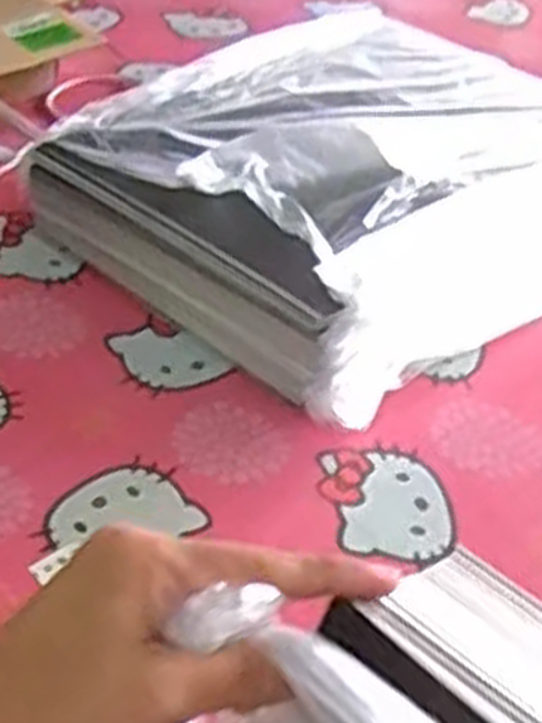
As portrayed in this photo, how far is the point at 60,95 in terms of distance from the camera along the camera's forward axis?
964 mm

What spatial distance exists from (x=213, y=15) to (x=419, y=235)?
521mm

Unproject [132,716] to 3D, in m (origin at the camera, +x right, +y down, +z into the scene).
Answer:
(-0.039, 0.100, 0.311)

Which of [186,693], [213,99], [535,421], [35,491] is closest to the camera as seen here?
[186,693]

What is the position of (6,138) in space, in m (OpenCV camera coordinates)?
(-0.211, -0.178, 0.895)

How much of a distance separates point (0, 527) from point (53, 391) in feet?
0.362

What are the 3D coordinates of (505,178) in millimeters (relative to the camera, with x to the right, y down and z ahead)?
(158, -123, 775)

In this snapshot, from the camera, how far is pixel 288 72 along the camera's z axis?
33.86 inches

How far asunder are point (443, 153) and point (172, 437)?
27.1cm

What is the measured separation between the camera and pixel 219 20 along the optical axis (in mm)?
1133

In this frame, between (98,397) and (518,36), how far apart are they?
70.4cm

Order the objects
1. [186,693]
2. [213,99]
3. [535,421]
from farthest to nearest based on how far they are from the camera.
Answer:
[213,99] > [535,421] > [186,693]

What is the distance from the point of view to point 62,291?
751 mm

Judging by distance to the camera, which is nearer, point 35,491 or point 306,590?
point 306,590

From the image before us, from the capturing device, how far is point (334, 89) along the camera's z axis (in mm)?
856

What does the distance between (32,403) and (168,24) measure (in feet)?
1.883

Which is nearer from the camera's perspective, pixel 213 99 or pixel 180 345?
pixel 180 345

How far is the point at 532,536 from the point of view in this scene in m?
0.614

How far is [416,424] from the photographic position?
67.6 cm

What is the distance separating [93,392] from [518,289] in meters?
0.299

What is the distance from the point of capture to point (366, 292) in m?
0.645

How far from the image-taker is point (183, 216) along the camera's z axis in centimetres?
71.1

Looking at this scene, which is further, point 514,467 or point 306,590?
point 514,467
